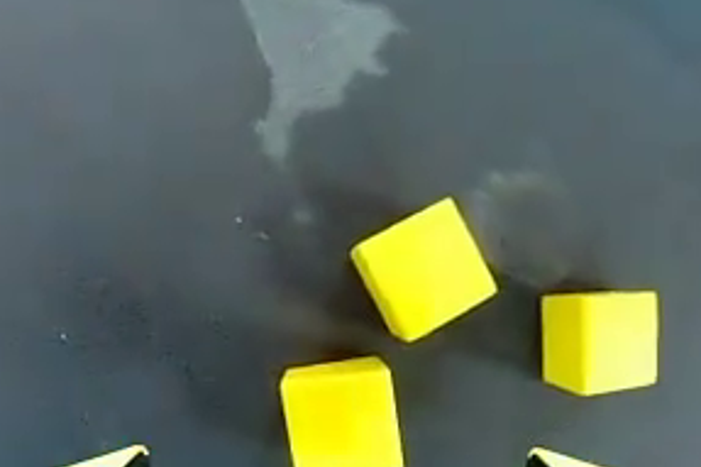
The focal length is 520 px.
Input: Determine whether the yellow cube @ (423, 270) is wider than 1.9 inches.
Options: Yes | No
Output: No
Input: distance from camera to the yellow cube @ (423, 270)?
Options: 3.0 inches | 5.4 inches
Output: 5.4 inches
